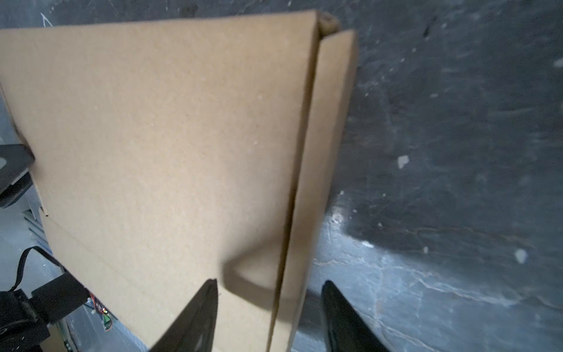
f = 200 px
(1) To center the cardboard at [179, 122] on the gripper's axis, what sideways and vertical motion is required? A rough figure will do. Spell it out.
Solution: left thirty-nine millimetres, up seventy millimetres
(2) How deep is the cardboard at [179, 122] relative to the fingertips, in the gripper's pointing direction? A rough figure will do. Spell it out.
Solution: twenty millimetres
